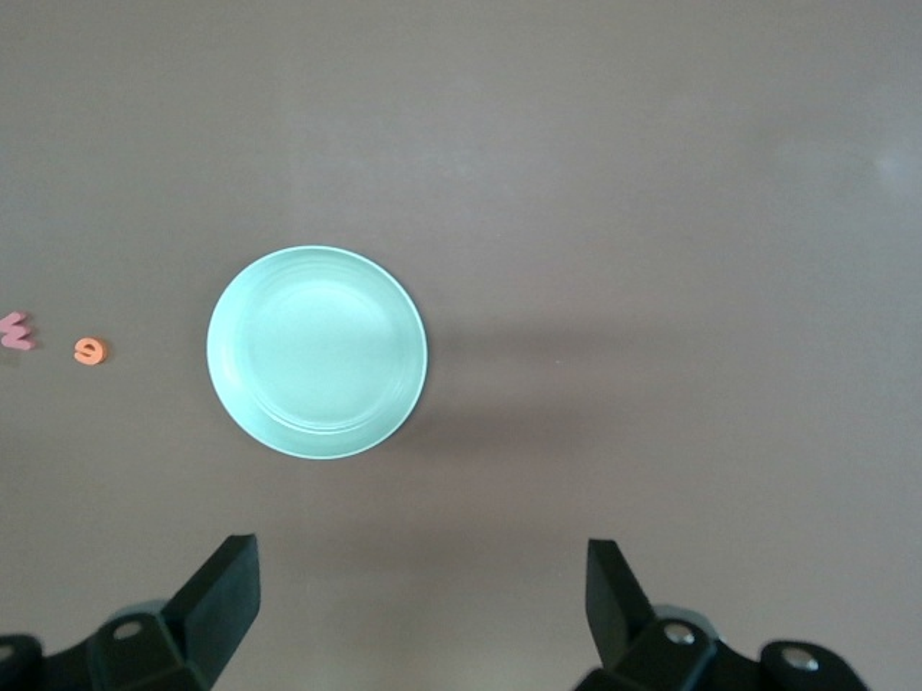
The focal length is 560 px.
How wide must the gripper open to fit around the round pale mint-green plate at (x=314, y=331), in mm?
198 mm
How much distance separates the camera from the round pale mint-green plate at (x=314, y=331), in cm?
52.3 cm.
